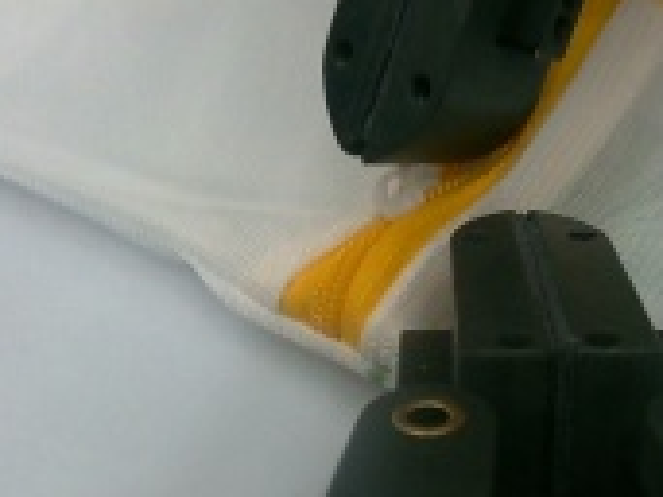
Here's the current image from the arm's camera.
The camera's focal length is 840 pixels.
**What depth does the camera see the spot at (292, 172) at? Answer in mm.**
approximately 126 mm

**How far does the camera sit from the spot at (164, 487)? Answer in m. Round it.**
approximately 0.11 m

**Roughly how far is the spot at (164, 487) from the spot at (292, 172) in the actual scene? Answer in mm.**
approximately 48 mm

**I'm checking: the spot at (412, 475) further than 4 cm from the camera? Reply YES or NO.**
YES

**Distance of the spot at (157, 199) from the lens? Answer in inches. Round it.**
approximately 5 in

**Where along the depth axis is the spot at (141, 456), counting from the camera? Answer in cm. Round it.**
approximately 11 cm

